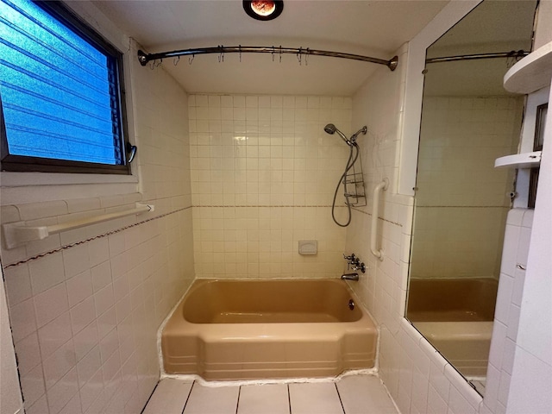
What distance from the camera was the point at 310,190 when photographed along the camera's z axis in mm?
2236

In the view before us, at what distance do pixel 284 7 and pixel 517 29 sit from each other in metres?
0.90

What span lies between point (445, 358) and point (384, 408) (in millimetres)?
607

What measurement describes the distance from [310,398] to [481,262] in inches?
51.7

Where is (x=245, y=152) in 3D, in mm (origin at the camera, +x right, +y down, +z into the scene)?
(-296, -529, 2168)

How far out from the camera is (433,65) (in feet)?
3.95

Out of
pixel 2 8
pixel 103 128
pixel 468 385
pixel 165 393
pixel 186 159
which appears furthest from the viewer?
pixel 186 159

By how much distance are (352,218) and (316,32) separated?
4.88 feet

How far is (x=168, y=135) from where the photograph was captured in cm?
169

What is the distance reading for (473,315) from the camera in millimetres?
1182

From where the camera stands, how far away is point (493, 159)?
3.46ft

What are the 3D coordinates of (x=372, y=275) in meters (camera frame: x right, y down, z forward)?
(0.72, 0.51, 1.67)

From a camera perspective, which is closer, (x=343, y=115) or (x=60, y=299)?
(x=60, y=299)

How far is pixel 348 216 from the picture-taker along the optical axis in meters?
2.23

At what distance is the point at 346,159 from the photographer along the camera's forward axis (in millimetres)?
2203

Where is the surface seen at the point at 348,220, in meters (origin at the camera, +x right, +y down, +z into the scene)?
(0.72, 0.13, 2.24)

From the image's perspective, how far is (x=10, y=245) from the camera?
2.10ft

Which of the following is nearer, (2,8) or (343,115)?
(2,8)

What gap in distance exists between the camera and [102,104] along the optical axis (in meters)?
1.11

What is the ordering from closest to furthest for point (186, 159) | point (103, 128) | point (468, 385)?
1. point (468, 385)
2. point (103, 128)
3. point (186, 159)

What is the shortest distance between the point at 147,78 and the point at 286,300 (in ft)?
7.14

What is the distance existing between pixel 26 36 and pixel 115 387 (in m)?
1.49

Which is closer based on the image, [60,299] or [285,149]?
[60,299]
